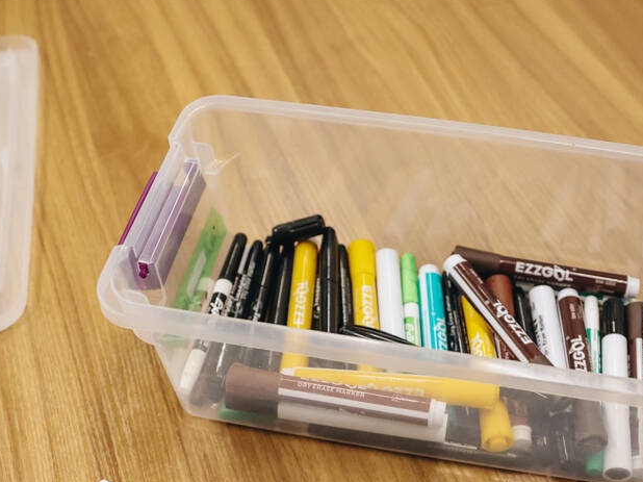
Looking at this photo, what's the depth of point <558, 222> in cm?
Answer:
approx. 55.9 centimeters
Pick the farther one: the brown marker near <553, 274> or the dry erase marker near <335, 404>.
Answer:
the brown marker
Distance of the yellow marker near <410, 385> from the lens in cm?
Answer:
approx. 45.4 centimeters
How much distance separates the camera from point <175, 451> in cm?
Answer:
approx. 49.0 centimeters
